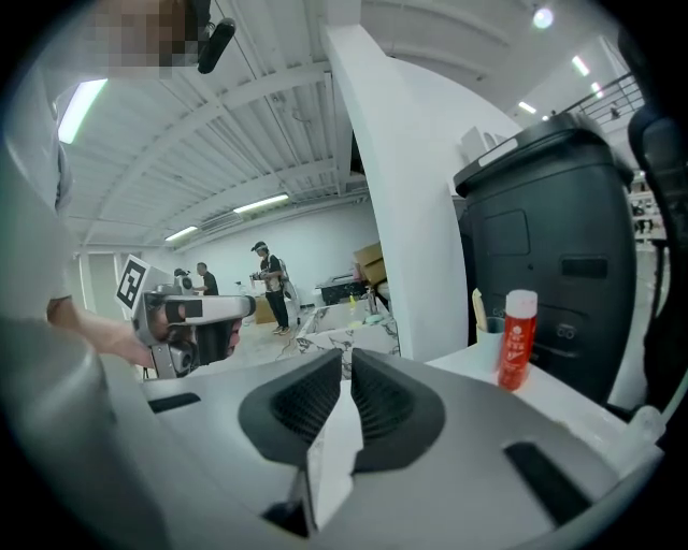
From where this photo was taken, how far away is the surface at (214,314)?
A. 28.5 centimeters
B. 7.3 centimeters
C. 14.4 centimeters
C. 14.4 centimeters
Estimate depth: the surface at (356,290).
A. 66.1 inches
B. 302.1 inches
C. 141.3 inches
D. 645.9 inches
A. 66.1 inches
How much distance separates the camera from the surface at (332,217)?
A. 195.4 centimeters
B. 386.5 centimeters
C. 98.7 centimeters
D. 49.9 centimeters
B. 386.5 centimeters
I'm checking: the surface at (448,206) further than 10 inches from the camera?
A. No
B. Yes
B. Yes
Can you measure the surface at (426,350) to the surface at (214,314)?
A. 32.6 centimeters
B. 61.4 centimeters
B. 61.4 centimeters
